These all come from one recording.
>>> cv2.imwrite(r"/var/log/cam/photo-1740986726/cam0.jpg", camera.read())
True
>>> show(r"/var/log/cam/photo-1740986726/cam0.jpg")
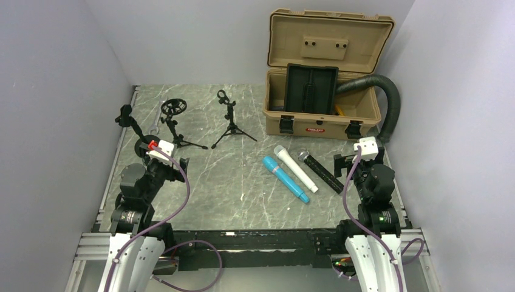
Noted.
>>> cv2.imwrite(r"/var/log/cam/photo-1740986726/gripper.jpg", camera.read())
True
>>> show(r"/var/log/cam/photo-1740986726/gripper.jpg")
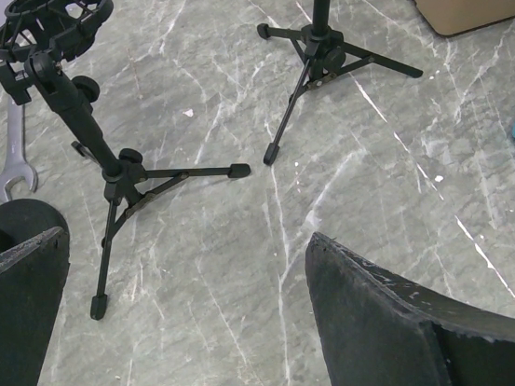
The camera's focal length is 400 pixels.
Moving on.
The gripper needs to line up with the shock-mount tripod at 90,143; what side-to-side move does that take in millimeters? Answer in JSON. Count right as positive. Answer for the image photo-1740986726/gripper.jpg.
{"right_mm": -81}
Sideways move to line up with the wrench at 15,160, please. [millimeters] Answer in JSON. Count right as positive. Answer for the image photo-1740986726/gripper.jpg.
{"right_mm": -214}
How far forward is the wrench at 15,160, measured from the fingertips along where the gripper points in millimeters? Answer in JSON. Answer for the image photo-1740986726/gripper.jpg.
{"estimate_mm": 237}
